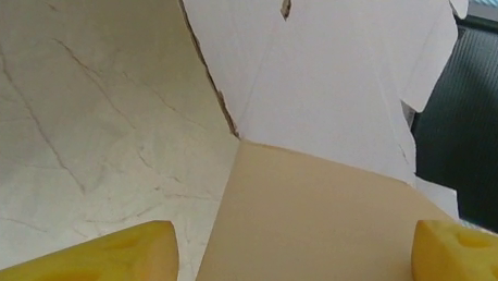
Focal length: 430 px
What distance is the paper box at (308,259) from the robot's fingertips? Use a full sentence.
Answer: The distance from the fingertips to the paper box at (308,259) is 8 mm.
